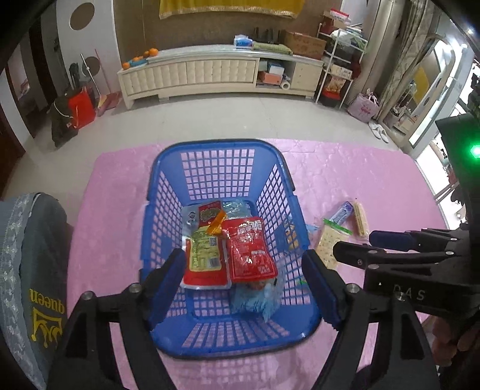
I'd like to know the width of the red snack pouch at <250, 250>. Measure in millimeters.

That'd be about 48 mm.

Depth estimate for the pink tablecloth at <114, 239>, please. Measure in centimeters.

The camera is 28.0 cm from the pink tablecloth at <114, 239>.

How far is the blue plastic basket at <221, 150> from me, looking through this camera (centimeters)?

25.5 cm from the camera.

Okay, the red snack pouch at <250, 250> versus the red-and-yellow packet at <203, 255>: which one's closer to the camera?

The red snack pouch.

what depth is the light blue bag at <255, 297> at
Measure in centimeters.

Its depth is about 20.7 cm.

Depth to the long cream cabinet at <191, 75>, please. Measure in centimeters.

Close to 113.1 cm.

